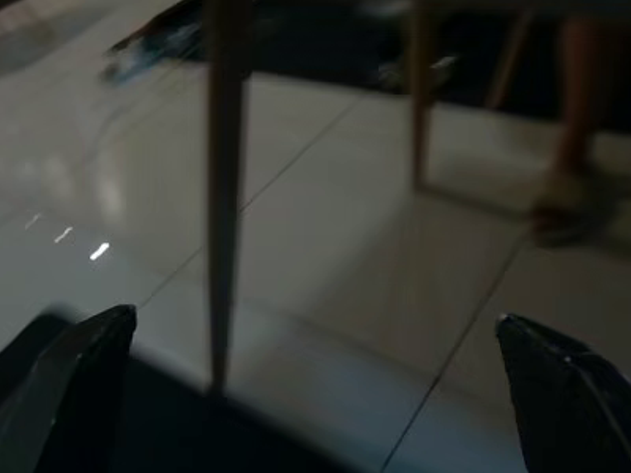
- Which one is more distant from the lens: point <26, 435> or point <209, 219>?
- Point <209, 219>
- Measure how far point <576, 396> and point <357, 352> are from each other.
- 83.1 cm
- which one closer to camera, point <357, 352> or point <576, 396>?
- Point <576, 396>
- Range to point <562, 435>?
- 9.0 cm
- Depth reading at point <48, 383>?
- 7.9 cm
